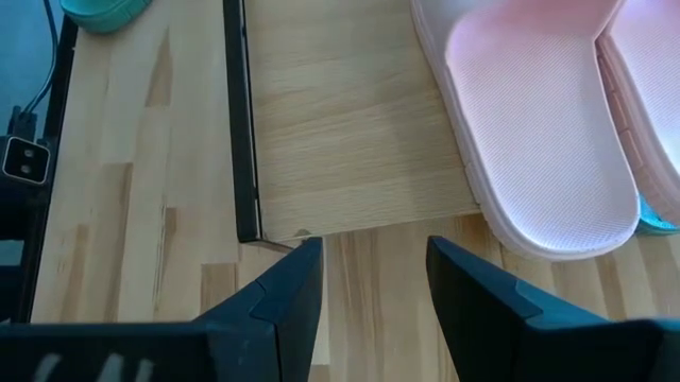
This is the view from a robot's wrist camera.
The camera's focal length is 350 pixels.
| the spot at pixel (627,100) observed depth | 186 millimeters |
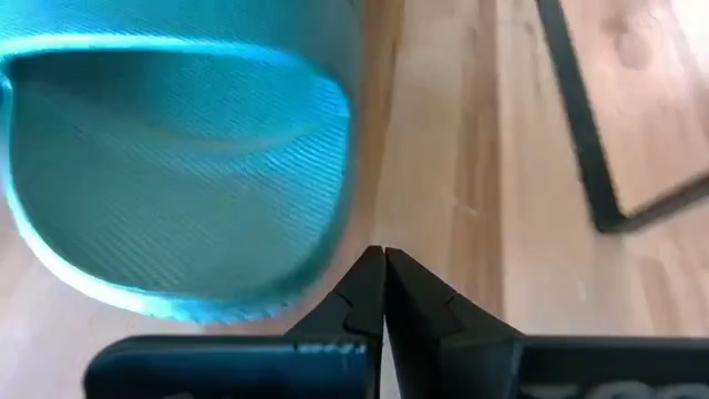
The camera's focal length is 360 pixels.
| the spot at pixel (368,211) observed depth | 121 millimeters |
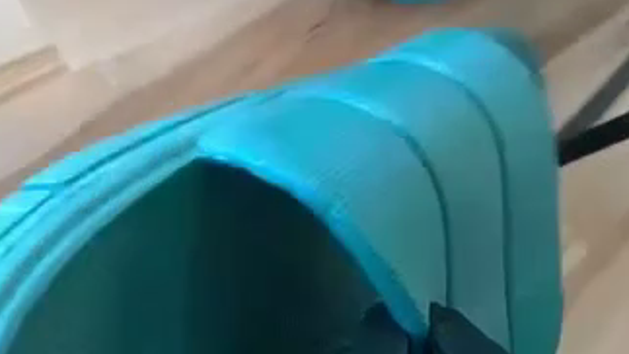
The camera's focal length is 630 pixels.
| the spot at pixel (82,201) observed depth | 109 millimeters |
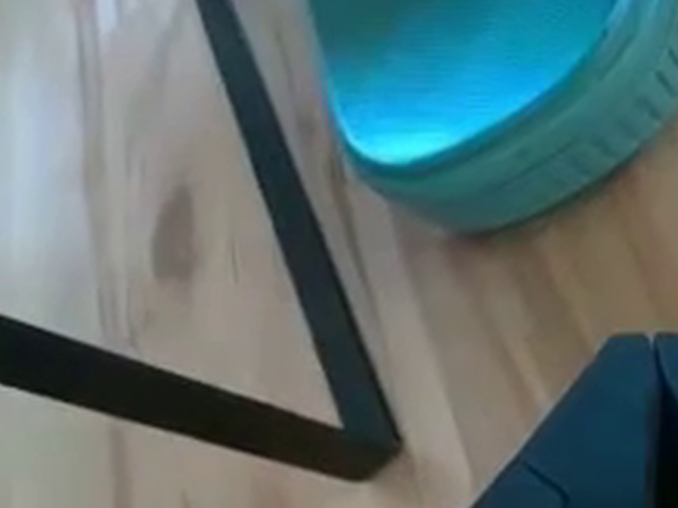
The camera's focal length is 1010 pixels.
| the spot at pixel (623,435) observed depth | 77 millimeters |
